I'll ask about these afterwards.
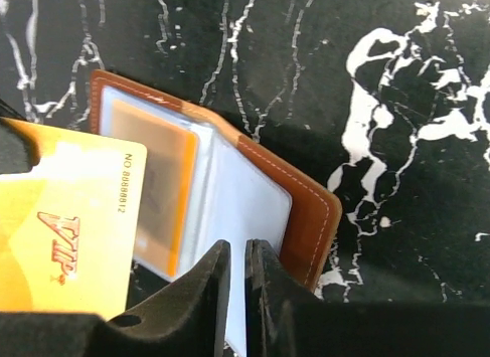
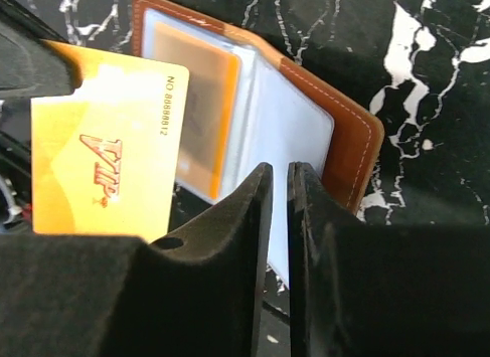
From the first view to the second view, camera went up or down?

down

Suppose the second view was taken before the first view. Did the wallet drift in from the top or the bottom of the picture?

the top

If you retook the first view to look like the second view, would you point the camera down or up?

down

